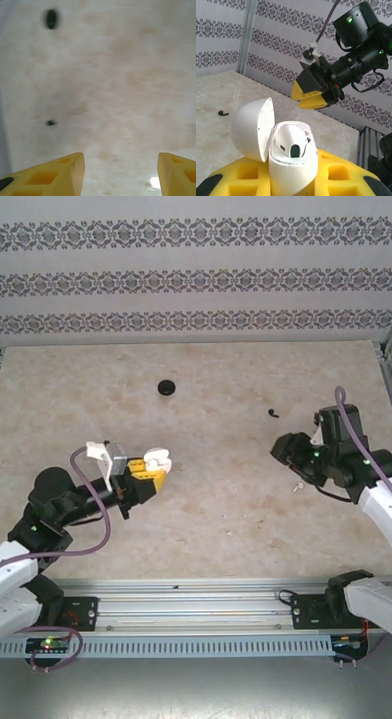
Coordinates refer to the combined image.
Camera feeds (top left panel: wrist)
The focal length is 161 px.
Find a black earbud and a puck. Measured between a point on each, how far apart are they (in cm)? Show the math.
Black earbud: at (51, 122), depth ≈ 44.3 cm
Puck: at (50, 19), depth ≈ 41.2 cm
Offset across the image ≈ 27.1 cm
Depth offset = 44.3 - 41.2 = 3.1 cm
Straight-line distance = √(offset across the image² + depth offset²) = √(27.1² + 3.1²) = 27.3 cm
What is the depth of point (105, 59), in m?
0.321
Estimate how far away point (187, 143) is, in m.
0.236
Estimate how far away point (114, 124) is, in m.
0.316
